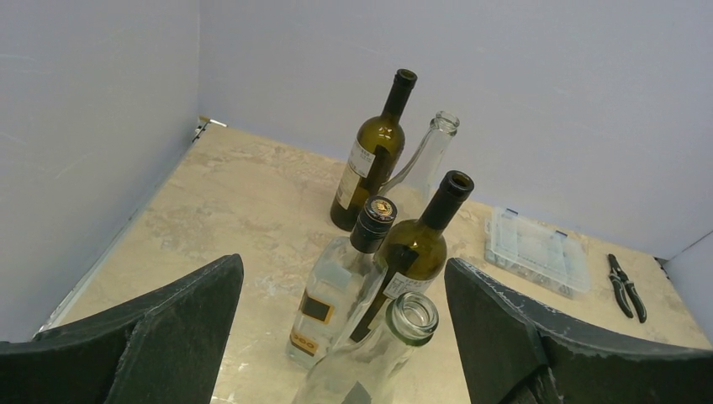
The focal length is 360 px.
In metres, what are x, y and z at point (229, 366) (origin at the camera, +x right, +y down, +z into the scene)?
(-0.162, 0.200, 0.443)

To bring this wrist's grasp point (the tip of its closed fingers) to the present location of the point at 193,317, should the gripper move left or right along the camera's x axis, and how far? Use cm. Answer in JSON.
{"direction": "left", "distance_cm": 4.1}

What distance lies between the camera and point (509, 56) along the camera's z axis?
63.3cm

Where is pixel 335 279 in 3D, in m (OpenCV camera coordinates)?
(-0.024, 0.071, 0.340)

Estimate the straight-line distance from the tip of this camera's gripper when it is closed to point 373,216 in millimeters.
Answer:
153

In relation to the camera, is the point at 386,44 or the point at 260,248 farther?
the point at 386,44

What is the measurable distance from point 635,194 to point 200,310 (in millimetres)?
955

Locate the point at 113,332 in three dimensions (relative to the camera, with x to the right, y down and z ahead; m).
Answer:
(-0.050, 0.026, 0.072)

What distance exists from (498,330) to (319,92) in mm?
675

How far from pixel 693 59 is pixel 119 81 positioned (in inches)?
35.28

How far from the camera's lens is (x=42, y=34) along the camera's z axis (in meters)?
0.34

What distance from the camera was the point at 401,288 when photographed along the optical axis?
408 millimetres

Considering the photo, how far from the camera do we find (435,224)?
14.61 inches

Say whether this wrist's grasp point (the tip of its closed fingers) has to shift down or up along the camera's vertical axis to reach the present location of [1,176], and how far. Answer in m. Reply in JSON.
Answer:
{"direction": "up", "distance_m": 0.050}

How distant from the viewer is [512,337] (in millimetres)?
83

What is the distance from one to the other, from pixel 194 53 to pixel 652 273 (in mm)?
1107

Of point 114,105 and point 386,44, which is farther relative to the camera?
point 386,44

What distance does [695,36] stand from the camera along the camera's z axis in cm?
58.7

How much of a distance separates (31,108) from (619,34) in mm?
812

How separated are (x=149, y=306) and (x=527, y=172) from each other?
32.06 inches

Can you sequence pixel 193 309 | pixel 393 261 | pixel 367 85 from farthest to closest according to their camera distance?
pixel 367 85 > pixel 393 261 > pixel 193 309

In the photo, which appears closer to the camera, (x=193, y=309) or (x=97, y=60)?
(x=193, y=309)

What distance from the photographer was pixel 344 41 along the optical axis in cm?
64.2

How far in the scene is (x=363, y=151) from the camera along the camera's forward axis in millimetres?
543

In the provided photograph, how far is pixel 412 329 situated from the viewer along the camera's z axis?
214 millimetres

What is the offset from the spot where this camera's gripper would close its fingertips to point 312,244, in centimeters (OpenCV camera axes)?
(-7.5, 4.4, 46.3)

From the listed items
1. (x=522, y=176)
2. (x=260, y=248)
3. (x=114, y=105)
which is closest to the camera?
(x=114, y=105)
